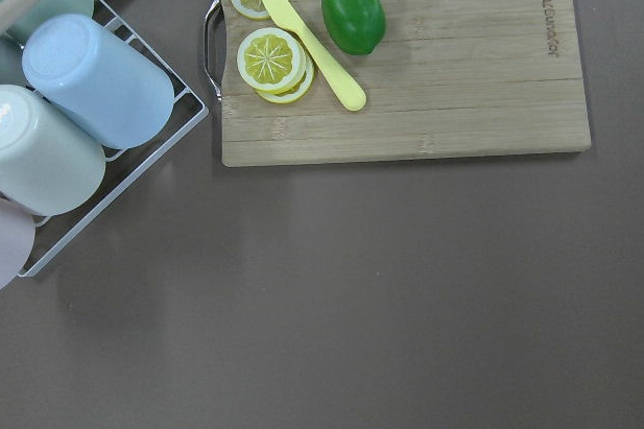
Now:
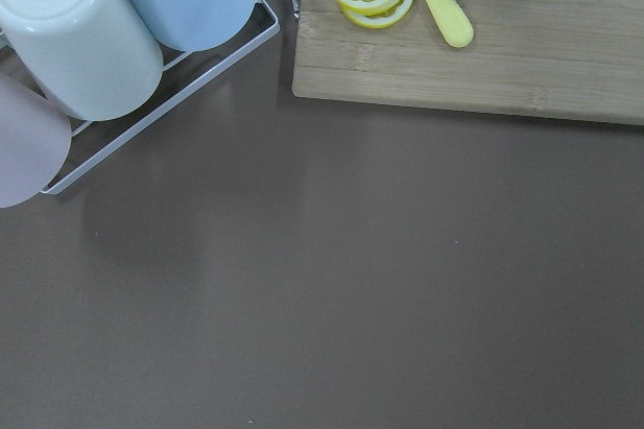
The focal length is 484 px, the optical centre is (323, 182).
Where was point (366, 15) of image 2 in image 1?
[276, 93]
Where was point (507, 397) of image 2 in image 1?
[436, 403]
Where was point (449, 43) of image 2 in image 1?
[347, 108]
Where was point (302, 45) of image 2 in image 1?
[226, 124]
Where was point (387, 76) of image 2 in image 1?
[300, 141]
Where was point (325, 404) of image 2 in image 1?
out of view
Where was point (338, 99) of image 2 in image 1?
[263, 165]
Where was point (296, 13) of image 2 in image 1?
[219, 97]
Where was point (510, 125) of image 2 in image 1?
[410, 168]
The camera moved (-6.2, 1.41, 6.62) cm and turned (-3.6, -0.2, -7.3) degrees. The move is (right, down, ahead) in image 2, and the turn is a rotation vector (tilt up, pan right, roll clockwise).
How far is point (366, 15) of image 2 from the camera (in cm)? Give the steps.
In image 1: (276, 93)
Lens distortion: small
Corrected for the turn = (276, 93) rotated by (3.6, 0.2, 7.3) degrees = (291, 56)
Disparity in x = 291 - 366 = -75 px
Pixels from centre = 291 - 323 = -32 px
Depth = (focal length × move right - pixels from centre × move ahead) / disparity = (484 × (-6.2) - (-32) × 6.62) / (-75) = (-3000.8 - (-211.84)) / (-75) = -2788.96 / (-75) = 37.2 cm
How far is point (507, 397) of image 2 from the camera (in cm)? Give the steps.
In image 1: (436, 403)
Lens distortion: small
Corrected for the turn = (436, 403) rotated by (3.6, 0.2, 7.3) degrees = (408, 380)
Disparity in x = 408 - 507 = -99 px
Pixels from centre = 408 - 323 = 85 px
Depth = (focal length × move right - pixels from centre × move ahead) / disparity = (484 × (-6.2) - 85 × 6.62) / (-99) = (-3000.8 - 562.7) / (-99) = -3563.5 / (-99) = 36.0 cm
